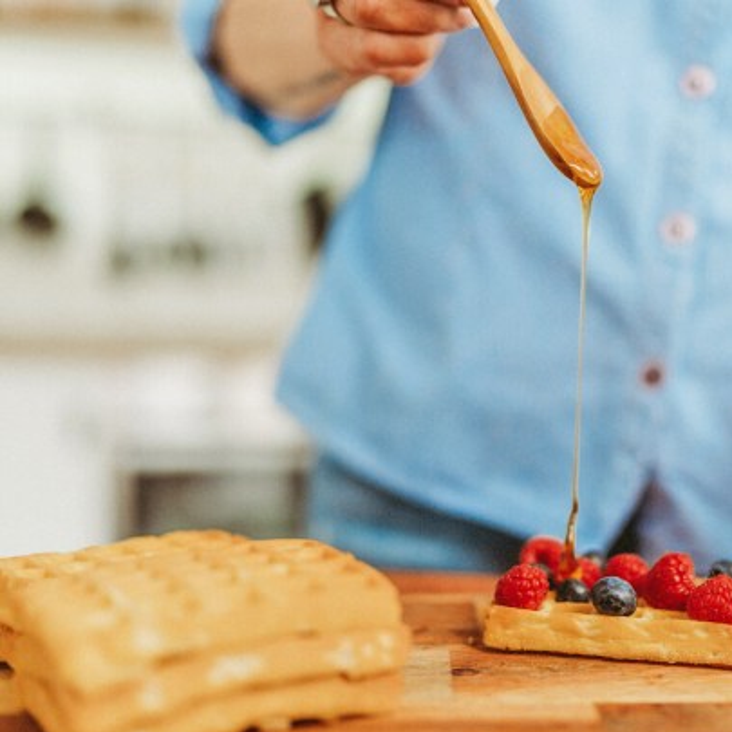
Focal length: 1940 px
The honey drizzle lies at roughly 88.2 cm from the camera.
Relative to the camera, the waffle @ 624,635 sits at a depth of 83.5 cm.
distance from the spot at pixel 570,248 to the waffle @ 624,635 is roughly 22.6 cm
In camera coordinates, the spot at pixel 703,199 has a depth of 98.0 cm.
The distance between the lens and the spot at pixel 666,411 is 98.6 cm.
